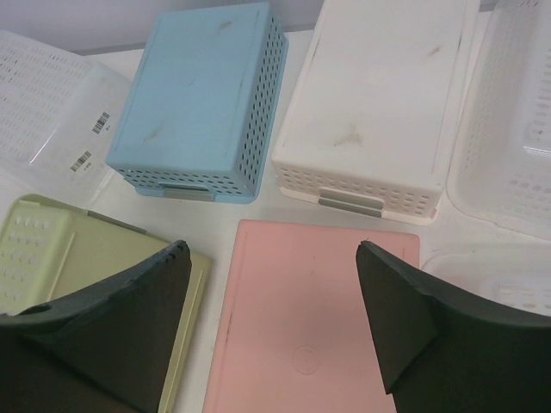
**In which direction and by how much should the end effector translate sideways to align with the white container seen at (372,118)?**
Right by 10.8 centimeters.

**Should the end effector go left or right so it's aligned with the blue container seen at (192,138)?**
Left.

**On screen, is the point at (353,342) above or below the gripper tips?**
Below.

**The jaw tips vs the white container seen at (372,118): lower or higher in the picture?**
Lower.

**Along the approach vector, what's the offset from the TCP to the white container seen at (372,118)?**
23.6 centimeters.

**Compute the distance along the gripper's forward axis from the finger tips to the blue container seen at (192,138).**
26.0 centimeters.

